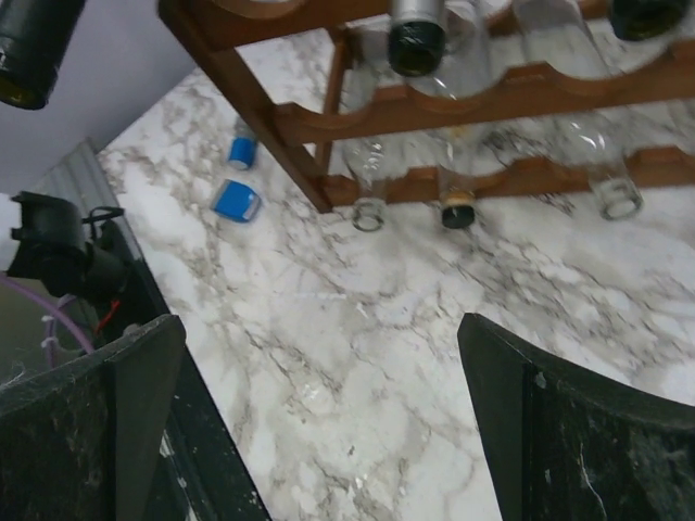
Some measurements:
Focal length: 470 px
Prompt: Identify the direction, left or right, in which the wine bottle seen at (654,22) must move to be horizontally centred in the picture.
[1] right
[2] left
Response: 2

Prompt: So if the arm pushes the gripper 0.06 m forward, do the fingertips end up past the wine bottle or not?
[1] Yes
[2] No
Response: 2

